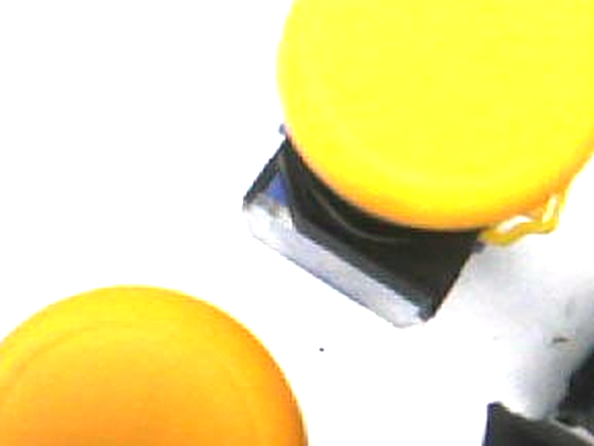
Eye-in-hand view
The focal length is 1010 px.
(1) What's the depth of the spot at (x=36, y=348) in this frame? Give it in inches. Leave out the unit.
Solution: 4
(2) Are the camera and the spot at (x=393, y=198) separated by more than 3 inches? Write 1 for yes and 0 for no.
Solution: 1
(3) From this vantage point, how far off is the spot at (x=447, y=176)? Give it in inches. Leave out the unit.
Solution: 4
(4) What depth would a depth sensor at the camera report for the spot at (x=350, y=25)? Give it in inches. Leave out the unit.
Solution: 5
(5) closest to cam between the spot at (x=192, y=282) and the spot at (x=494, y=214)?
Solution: spot at (x=494, y=214)
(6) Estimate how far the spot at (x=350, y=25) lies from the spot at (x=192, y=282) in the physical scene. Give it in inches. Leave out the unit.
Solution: 3
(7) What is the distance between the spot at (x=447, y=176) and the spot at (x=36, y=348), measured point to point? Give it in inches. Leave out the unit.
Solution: 2
